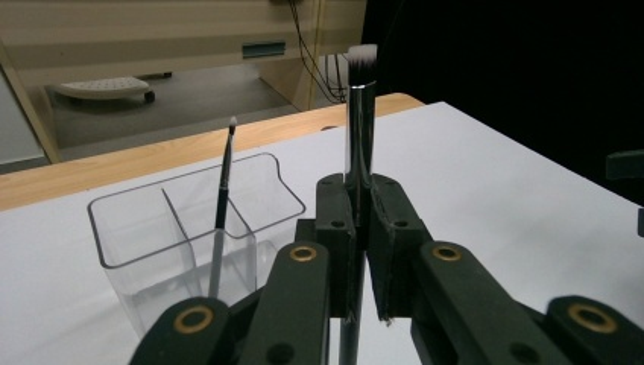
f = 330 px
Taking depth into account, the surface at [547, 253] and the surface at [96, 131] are 171.5 centimeters apart.
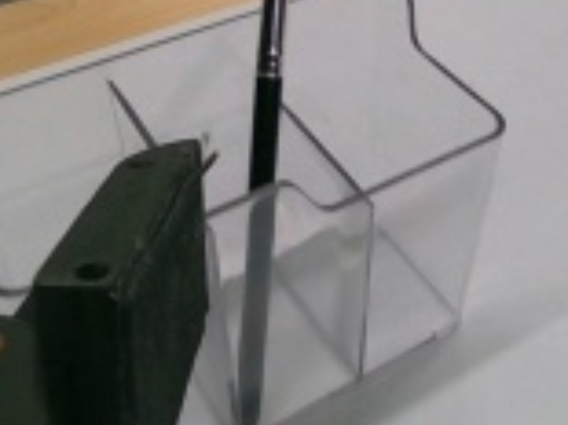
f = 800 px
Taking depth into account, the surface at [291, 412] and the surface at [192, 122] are 9.0 centimeters apart.
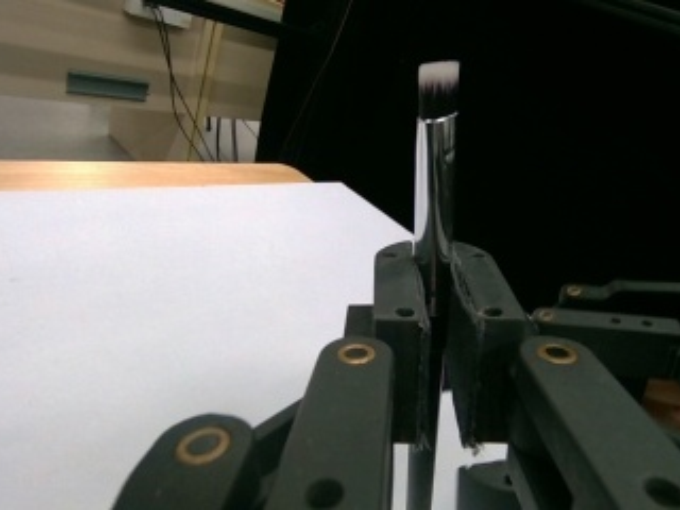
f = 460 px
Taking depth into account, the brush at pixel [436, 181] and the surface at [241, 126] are 206.2 centimeters apart.
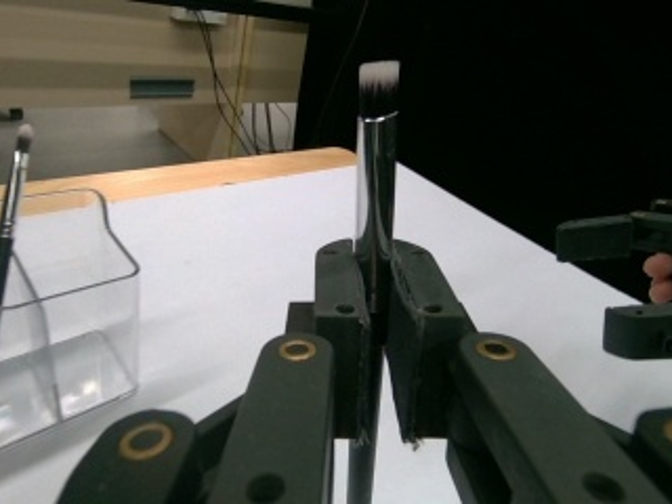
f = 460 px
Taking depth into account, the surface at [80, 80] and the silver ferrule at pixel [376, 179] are 147.7 centimeters apart.
